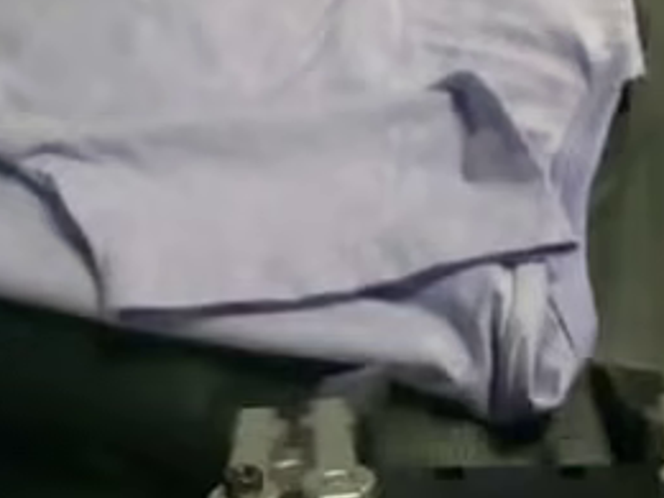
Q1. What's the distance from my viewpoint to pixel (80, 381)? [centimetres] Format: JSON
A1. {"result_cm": 29.5}

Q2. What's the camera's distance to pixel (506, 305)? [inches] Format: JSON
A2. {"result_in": 10.5}

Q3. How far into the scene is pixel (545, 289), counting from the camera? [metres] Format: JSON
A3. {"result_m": 0.271}

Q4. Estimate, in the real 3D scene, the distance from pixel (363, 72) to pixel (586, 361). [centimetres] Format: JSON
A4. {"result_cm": 16.0}

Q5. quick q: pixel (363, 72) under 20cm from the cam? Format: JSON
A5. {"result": false}

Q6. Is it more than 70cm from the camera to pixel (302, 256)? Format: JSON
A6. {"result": false}

